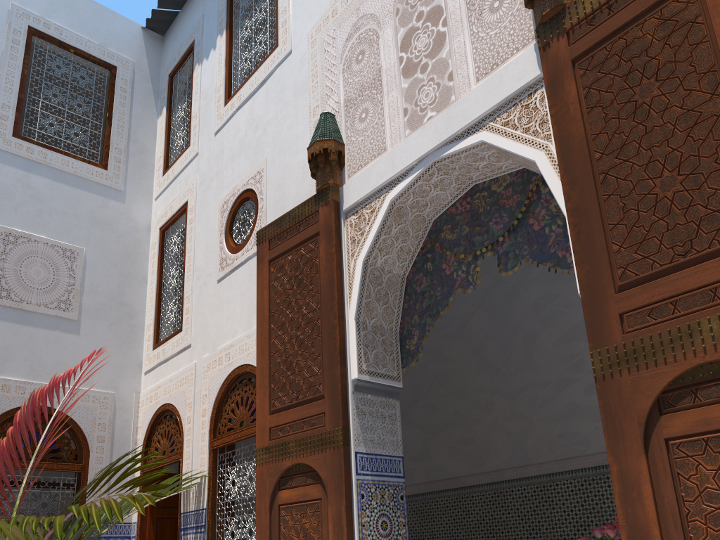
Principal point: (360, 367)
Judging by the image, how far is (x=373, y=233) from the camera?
2618 mm

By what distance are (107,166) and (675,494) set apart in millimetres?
4514

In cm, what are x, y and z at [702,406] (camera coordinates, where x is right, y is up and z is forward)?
(82, -9, 147)

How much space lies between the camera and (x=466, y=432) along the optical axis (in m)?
5.02

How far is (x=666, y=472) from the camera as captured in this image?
1.50 meters

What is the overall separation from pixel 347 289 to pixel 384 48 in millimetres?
1116

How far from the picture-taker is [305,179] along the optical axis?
3129 millimetres

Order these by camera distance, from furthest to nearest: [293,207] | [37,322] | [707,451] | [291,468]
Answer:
[37,322] > [293,207] > [291,468] > [707,451]

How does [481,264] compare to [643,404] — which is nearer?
[643,404]

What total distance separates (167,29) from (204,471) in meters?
4.15

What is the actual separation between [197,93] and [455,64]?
2702 mm

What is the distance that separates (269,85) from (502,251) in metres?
2.00

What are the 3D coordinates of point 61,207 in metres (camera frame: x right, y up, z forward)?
(-2.10, 1.12, 4.32)

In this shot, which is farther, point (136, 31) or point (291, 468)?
point (136, 31)

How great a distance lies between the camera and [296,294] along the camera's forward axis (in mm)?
2854

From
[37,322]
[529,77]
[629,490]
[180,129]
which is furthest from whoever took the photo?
[180,129]

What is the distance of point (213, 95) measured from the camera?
424 centimetres

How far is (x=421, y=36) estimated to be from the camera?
102 inches

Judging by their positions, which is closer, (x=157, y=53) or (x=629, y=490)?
(x=629, y=490)

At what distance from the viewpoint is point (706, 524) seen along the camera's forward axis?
1.42m

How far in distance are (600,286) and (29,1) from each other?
16.1 ft

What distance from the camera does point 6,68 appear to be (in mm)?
4319

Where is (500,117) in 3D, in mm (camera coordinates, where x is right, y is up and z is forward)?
(495, 881, 2175)
